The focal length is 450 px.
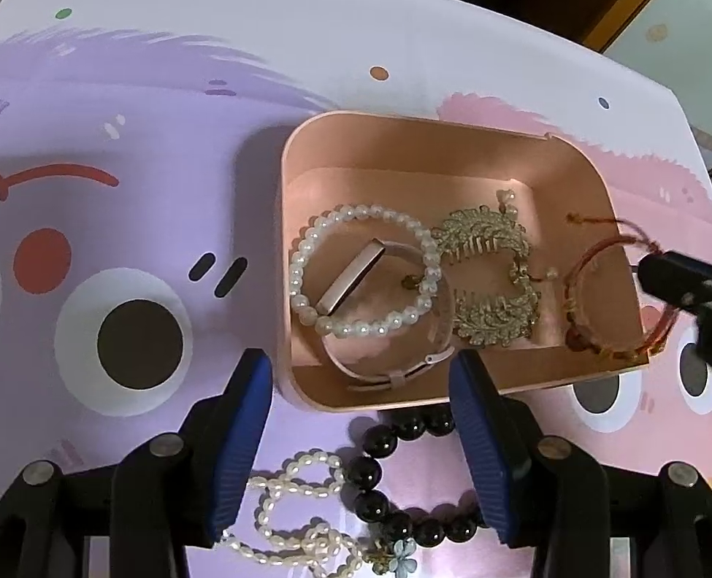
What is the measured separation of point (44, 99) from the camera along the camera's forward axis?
0.200 meters

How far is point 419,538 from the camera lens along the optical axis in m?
0.177

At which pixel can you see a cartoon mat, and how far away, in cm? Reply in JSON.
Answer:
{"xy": [79, 133], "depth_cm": 20.1}

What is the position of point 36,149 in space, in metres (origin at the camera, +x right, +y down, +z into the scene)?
(-0.175, -0.072, 0.191)

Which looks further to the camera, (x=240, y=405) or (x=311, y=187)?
(x=311, y=187)

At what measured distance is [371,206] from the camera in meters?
0.217

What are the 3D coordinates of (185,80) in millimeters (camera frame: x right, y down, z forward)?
(-100, -119, 227)

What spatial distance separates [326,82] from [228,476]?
0.771 ft

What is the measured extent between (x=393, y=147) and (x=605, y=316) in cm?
14.6

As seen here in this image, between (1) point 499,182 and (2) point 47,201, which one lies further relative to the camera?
(1) point 499,182

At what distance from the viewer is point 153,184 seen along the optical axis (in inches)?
8.06

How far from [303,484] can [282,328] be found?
74 mm

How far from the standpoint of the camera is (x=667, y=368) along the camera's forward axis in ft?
0.839

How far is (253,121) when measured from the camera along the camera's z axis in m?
0.230

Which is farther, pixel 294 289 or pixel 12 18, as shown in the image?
pixel 12 18

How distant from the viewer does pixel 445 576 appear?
7.18 inches

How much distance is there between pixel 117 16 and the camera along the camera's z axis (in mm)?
229

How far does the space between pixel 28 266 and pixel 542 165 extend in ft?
0.931
